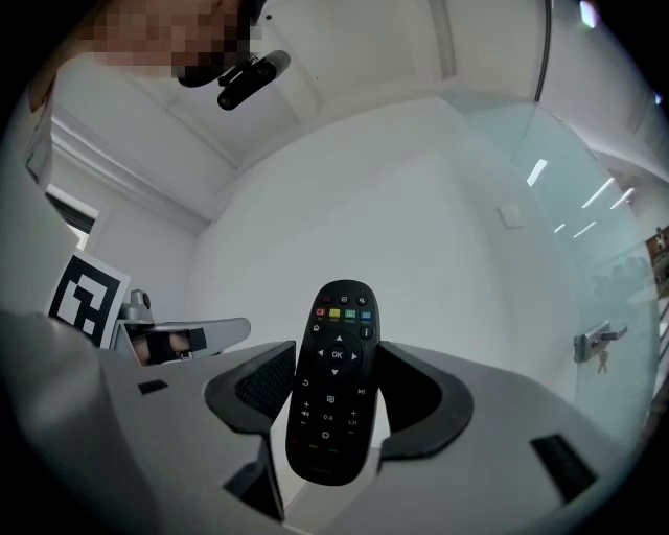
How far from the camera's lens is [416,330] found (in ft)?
1.293

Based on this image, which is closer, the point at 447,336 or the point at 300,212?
the point at 447,336

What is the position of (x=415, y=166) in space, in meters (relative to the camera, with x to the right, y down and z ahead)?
(0.326, -0.405, 0.541)

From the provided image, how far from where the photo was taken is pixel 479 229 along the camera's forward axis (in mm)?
387

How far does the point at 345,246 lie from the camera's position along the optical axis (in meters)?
0.568

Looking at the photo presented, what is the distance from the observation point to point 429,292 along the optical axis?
410 mm

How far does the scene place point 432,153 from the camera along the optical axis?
1.727 feet

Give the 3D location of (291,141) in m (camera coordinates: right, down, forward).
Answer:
(-0.460, -1.291, 1.356)

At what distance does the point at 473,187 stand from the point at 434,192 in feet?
0.495

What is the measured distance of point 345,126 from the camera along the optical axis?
83.3 centimetres

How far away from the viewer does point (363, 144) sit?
70.3 centimetres

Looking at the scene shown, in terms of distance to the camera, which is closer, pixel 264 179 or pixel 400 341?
pixel 400 341

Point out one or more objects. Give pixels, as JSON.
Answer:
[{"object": "black remote control", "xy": [335, 388]}]

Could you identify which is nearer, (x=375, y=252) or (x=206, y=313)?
(x=375, y=252)

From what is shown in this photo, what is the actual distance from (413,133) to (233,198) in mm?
1402

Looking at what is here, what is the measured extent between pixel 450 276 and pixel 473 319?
136mm

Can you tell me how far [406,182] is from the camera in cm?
54.0

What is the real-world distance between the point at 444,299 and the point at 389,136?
80.4cm
